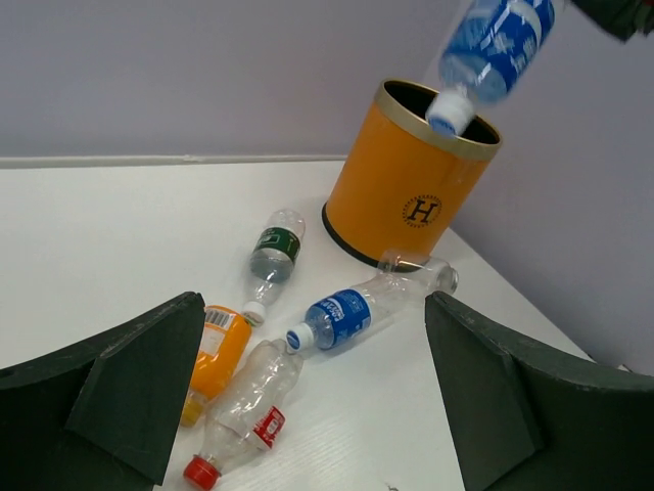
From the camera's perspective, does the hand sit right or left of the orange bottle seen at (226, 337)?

right

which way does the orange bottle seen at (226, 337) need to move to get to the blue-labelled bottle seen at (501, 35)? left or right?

right

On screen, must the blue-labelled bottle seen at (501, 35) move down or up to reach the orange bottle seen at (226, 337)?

down

